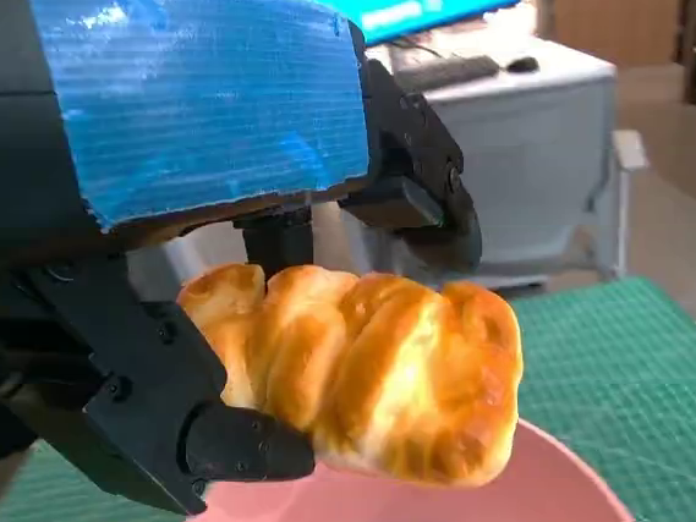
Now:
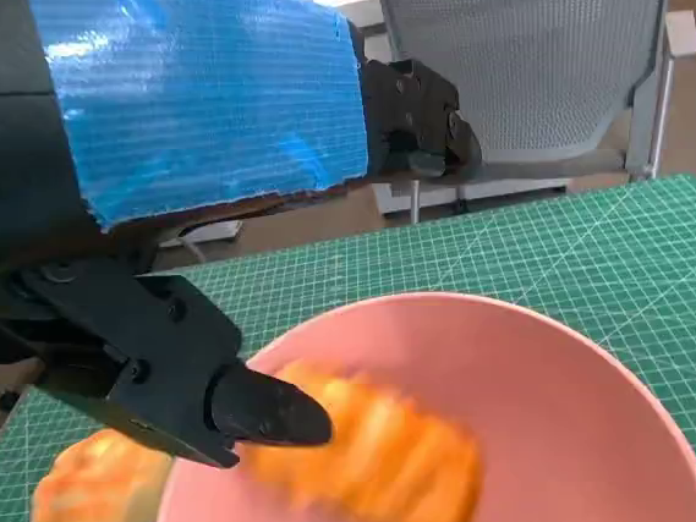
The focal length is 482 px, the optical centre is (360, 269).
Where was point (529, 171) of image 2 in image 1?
[504, 269]
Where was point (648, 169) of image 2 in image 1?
[615, 269]
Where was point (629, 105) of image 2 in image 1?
[588, 211]
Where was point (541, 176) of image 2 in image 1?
[516, 274]
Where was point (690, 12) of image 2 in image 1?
[636, 133]
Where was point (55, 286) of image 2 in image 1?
on the gripper
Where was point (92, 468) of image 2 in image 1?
out of view
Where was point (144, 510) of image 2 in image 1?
out of view
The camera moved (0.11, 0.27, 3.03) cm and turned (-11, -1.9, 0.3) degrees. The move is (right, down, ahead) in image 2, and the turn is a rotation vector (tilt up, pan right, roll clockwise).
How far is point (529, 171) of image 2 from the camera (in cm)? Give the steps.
In image 1: (504, 269)
Lens distortion: small
Corrected for the turn = (504, 269) rotated by (11, 1.9, -0.3) degrees = (524, 174)
Disparity in x = 524 - 529 = -5 px, too small to triangulate
Depth ~ 99.7 cm
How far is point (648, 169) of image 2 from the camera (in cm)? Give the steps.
In image 1: (615, 269)
Lens distortion: small
Corrected for the turn = (615, 269) rotated by (11, 1.9, -0.3) degrees = (641, 173)
Disparity in x = 641 - 648 = -7 px, too small to triangulate
Depth ~ 97.2 cm
